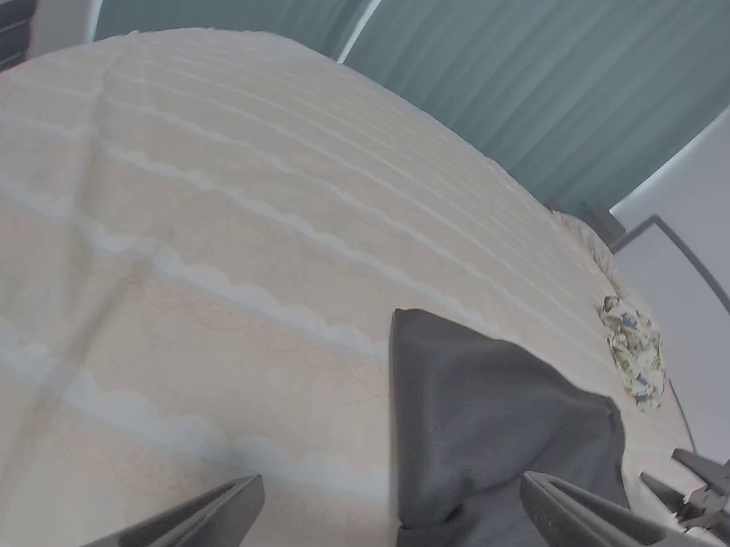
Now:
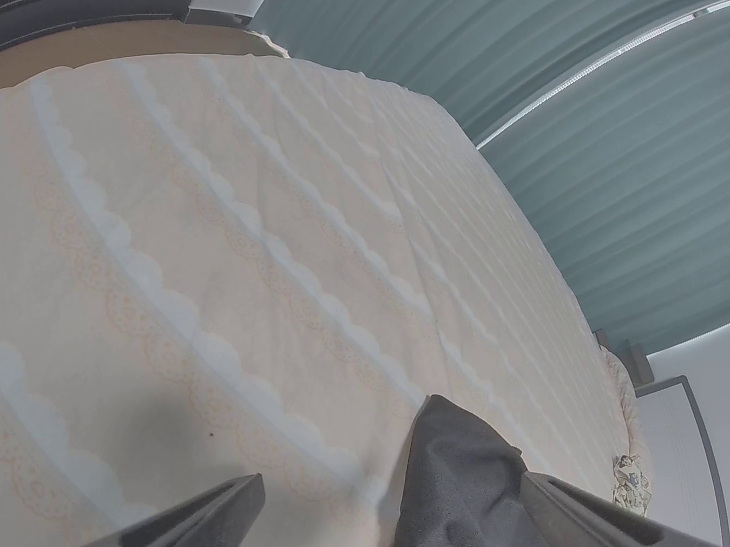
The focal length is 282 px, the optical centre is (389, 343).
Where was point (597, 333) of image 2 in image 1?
[547, 204]
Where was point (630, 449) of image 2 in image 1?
[621, 301]
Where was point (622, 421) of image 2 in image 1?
[601, 274]
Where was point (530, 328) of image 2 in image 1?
[366, 148]
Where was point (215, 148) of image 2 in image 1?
out of view
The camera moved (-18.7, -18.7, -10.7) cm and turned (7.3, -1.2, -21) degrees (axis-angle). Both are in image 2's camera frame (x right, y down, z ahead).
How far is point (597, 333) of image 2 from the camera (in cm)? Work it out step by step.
In image 1: (547, 204)
Lens distortion: too large to triangulate
Depth by eye ≈ 166.0 cm
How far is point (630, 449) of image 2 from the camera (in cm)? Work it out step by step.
In image 1: (621, 301)
Lens distortion: too large to triangulate
Depth by eye ≈ 94.5 cm
